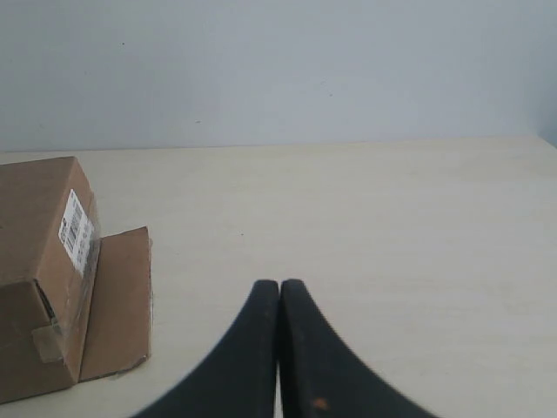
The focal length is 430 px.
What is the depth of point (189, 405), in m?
0.062
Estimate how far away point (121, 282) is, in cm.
42.2
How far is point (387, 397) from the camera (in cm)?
6.6
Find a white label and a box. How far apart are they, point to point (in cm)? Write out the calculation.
White label: pixel (76, 226), depth ~ 36.9 cm
Box: pixel (76, 286), depth ~ 34.0 cm
Offset across the image ~ 4.7 cm
Depth offset = 36.9 - 34.0 = 2.9 cm
Distance = sqrt(offset across the image**2 + depth offset**2) = sqrt(4.7**2 + 2.9**2) = 5.5 cm
